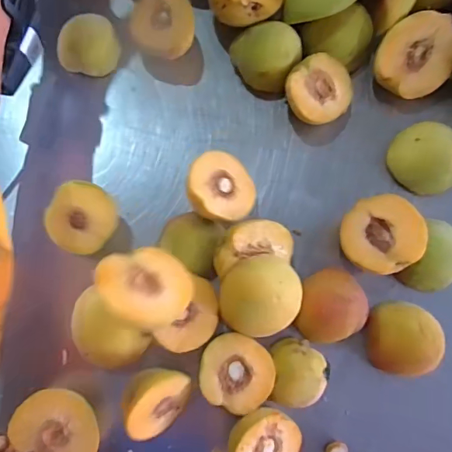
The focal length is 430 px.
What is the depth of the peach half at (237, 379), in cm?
34.7
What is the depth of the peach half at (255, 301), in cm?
33.9
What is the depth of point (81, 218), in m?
0.350
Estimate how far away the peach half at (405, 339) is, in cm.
35.7
